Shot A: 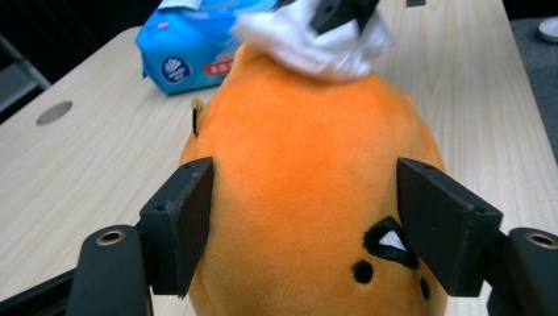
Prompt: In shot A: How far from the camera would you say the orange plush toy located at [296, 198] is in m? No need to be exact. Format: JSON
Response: {"estimate_m": 0.08}

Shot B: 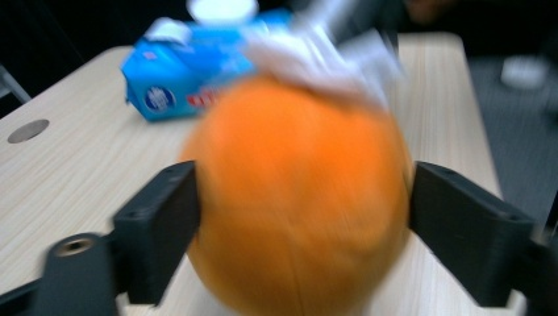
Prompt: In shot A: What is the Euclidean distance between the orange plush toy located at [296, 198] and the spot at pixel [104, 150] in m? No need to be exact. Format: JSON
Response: {"estimate_m": 0.28}

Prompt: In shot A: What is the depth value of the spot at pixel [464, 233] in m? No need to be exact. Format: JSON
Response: {"estimate_m": 0.07}

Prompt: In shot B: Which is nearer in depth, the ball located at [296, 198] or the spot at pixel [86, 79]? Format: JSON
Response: {"estimate": "ball located at [296, 198]"}

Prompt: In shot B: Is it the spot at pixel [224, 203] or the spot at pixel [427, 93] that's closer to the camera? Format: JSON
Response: {"estimate": "spot at pixel [224, 203]"}

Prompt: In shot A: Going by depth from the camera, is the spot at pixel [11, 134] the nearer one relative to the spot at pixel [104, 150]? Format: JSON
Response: {"estimate": false}

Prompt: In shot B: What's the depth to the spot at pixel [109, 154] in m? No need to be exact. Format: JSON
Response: {"estimate_m": 0.30}

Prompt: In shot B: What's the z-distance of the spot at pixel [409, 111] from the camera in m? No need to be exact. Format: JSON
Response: {"estimate_m": 0.28}

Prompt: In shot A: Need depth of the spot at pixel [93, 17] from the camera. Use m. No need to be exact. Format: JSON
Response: {"estimate_m": 1.27}

